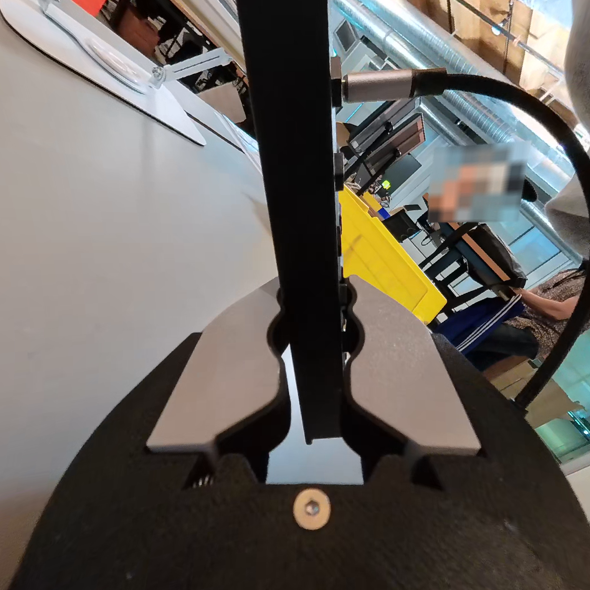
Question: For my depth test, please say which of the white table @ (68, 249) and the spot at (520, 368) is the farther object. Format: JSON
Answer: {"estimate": "spot at (520, 368)"}

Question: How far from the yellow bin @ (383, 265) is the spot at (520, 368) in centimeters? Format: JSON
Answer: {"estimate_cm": 429}

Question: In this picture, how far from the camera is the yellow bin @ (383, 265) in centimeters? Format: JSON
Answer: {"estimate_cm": 46}

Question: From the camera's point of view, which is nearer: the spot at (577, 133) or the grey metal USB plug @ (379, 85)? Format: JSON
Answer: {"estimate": "grey metal USB plug @ (379, 85)"}

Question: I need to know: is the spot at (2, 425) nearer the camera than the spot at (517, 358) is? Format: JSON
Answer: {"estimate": true}

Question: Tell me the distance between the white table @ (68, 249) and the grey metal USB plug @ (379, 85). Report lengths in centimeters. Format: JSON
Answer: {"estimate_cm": 17}

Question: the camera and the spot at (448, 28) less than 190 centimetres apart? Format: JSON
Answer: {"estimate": false}

